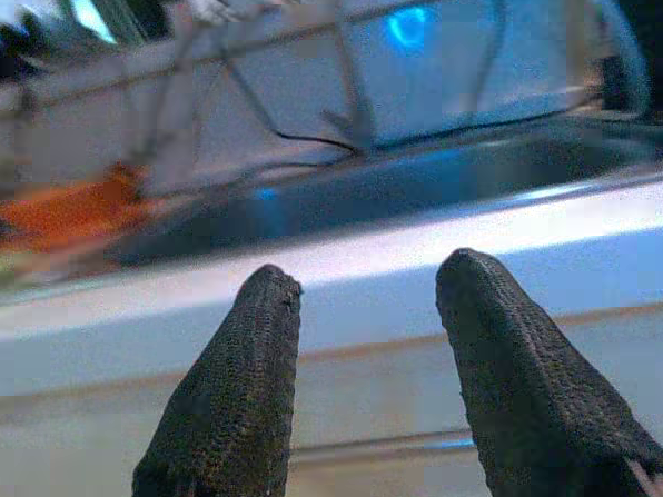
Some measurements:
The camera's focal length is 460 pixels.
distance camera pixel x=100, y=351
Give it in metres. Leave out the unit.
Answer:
0.200
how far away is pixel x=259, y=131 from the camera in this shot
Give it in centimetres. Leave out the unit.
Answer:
67.6
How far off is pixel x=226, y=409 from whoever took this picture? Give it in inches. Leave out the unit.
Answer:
2.4
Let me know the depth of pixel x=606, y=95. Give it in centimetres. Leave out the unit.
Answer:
53.1
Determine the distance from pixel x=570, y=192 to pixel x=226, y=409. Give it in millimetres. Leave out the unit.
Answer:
179
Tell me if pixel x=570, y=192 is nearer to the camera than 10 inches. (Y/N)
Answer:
Y
